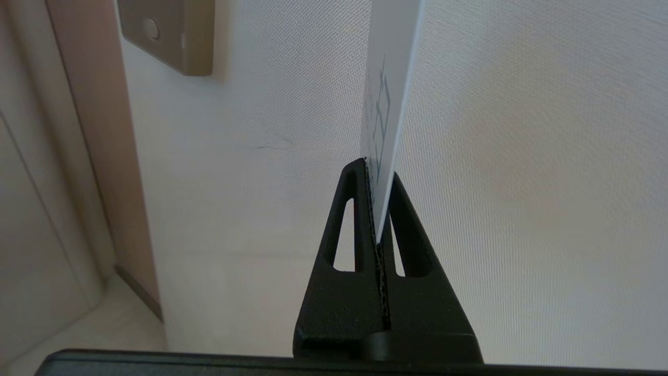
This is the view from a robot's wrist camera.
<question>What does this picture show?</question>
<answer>A black gripper holds a thin white card-like sheet in front of a pale, finely textured surface with a brownish metal-looking piece near the top left.</answer>
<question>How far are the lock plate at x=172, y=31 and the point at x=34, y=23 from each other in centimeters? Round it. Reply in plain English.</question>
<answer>The Euclidean distance from the lock plate at x=172, y=31 to the point at x=34, y=23 measures 46 cm.</answer>
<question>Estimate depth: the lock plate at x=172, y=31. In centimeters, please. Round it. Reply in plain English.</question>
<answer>The distance from the camera to the lock plate at x=172, y=31 is 20 cm.</answer>
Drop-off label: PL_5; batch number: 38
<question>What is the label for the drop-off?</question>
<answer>PL_5</answer>
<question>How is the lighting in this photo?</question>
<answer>Soft and fairly dim</answer>
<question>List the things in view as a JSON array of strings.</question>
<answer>["black gripper", "thin white sheet", "pale textured surface", "brownish metal-looking piece", "pinkish-brown strip"]</answer>
